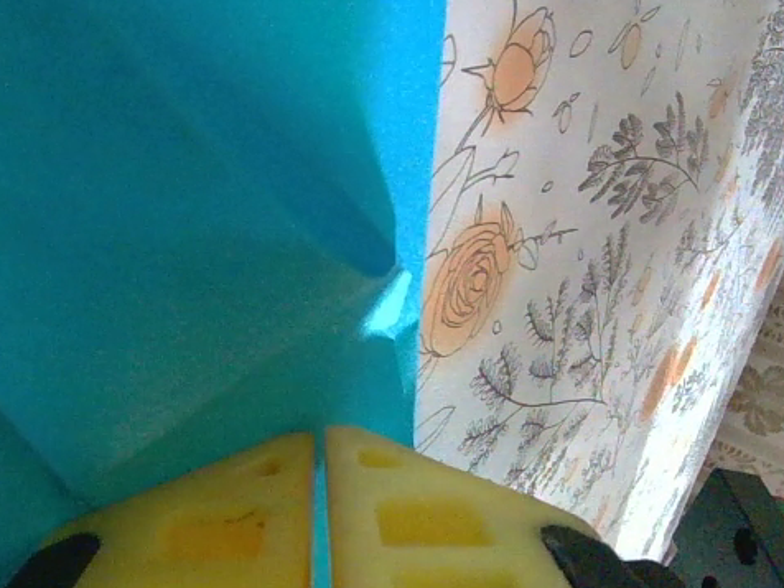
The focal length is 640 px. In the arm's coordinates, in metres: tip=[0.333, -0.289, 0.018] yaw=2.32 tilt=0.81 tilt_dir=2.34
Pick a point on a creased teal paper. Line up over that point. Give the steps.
Creased teal paper: pixel (104, 158)
Going straight down, the gripper lands at: (310, 453)
Gap right in the image ≈ -0.026 m
Gap up in the image ≈ 0.053 m
Image right, in the arm's axes = (cos(yaw), sin(yaw)) = (cos(2.32), sin(2.32)) = (-0.681, 0.732)
Image up, in the arm's axes = (-sin(yaw), cos(yaw)) = (-0.732, -0.681)
Move = gap right · image right + gap up · image up = -0.026 · (-0.681, 0.732) + 0.053 · (-0.732, -0.681) = (-0.021, -0.055) m
Target = tip + move = (0.333, -0.289) + (-0.021, -0.055) = (0.312, -0.344) m
Distance to move = √((-0.021)² + (-0.055)²) = 0.059 m
Lined up already (within 0.02 m)? 0.059 ≥ 0.02, so no
